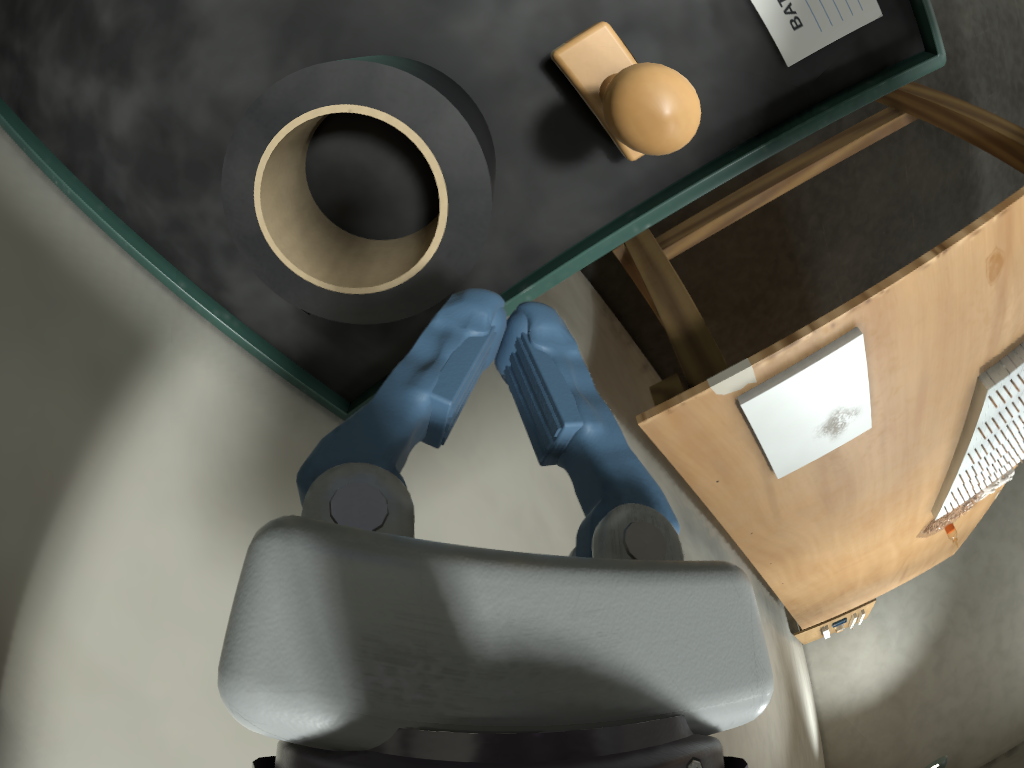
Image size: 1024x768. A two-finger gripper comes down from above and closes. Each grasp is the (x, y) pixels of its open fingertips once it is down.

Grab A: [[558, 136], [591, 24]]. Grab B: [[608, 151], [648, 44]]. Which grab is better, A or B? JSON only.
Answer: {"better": "B", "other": "slips"}

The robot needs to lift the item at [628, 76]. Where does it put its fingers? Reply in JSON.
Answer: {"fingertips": [[604, 162], [667, 40]]}

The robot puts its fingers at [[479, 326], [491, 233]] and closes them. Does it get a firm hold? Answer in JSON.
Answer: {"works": false, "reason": "finger_hits_object"}

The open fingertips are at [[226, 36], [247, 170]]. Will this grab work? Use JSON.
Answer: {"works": false, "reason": "finger_hits_object"}

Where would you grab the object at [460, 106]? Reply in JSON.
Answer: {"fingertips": [[258, 91], [326, 148]]}

